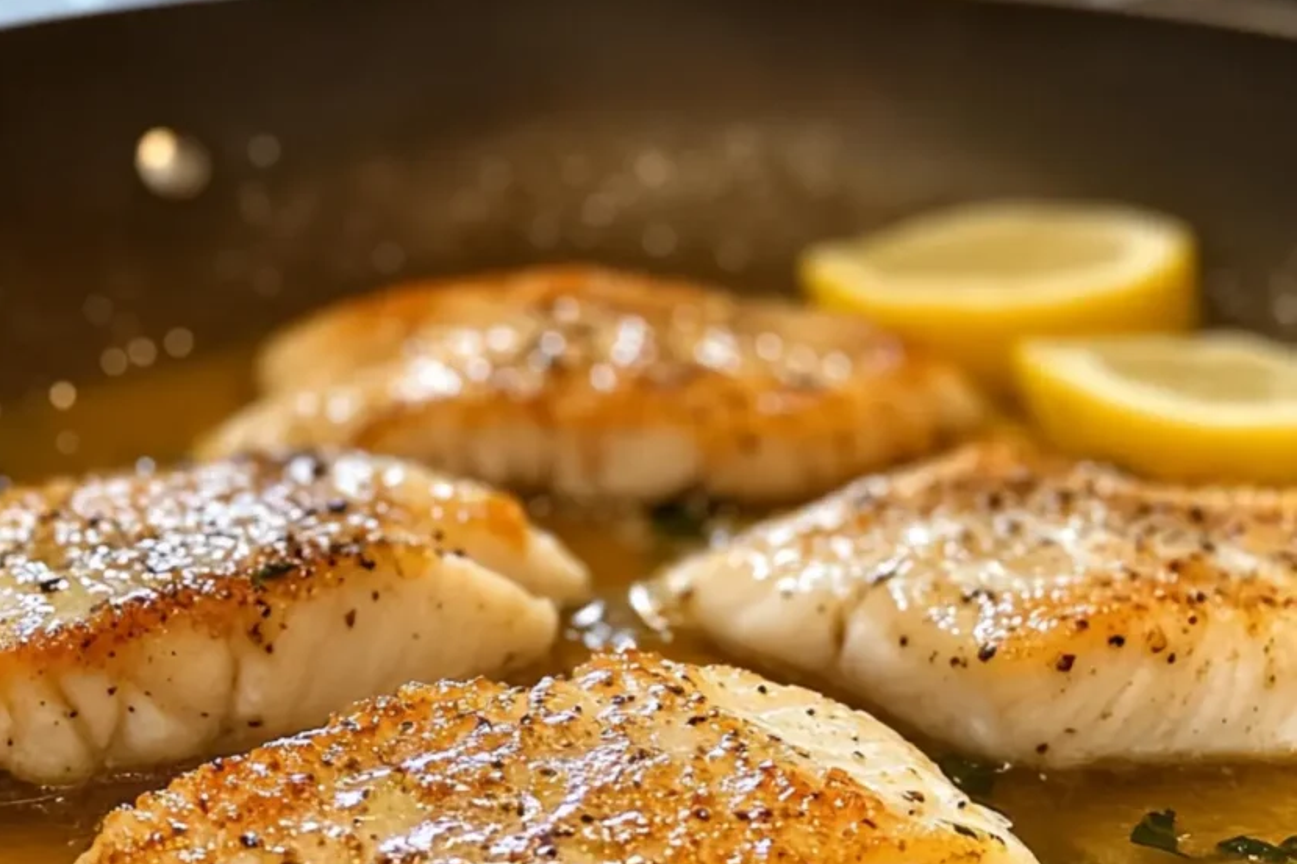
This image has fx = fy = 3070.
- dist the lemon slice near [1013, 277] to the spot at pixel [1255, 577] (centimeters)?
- 12 cm
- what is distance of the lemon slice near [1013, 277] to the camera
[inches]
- 20 in
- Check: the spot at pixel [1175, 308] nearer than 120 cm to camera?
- yes
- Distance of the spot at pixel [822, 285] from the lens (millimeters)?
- 507 mm
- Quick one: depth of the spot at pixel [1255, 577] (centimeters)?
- 40 cm
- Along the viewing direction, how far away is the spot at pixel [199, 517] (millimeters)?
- 400 mm
